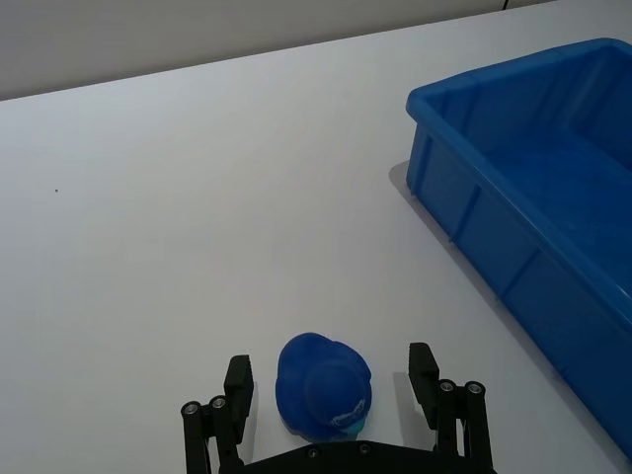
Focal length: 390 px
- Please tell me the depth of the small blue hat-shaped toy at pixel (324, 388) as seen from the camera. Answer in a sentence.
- The small blue hat-shaped toy at pixel (324, 388) sits 16.4 cm from the camera.
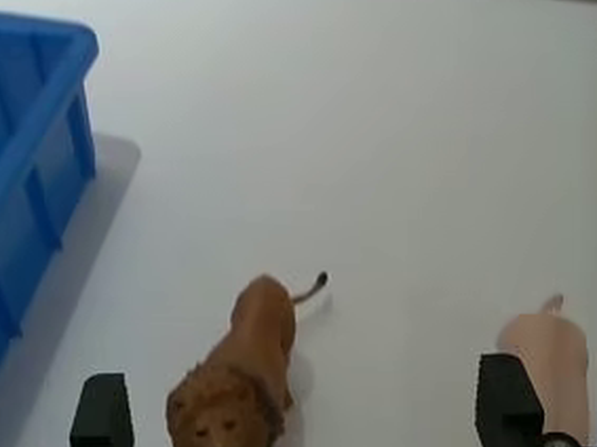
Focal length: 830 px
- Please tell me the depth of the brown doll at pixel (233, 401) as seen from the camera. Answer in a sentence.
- The brown doll at pixel (233, 401) sits 23.6 cm from the camera.
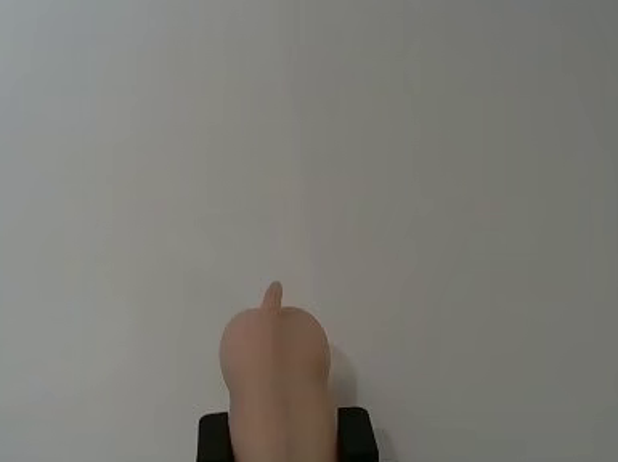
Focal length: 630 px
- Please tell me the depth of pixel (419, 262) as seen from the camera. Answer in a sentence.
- Pixel (419, 262) sits 22.4 cm from the camera.
